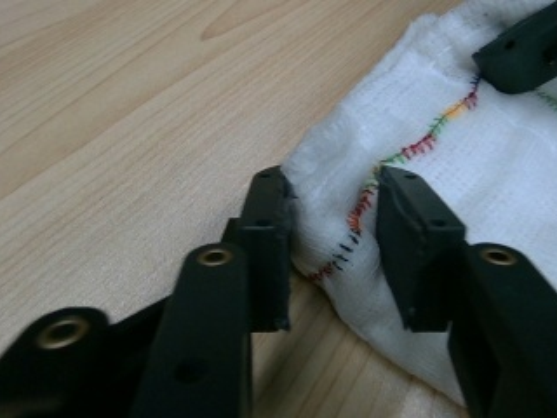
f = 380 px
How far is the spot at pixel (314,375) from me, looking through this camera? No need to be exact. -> ~10 cm
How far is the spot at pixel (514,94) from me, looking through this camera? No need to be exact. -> ~12 cm
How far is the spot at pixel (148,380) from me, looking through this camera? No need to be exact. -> ~5 cm
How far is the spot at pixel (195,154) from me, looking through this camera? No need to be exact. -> ~12 cm
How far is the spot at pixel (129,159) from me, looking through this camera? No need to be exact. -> ~12 cm
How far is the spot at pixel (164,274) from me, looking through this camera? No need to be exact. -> ~11 cm
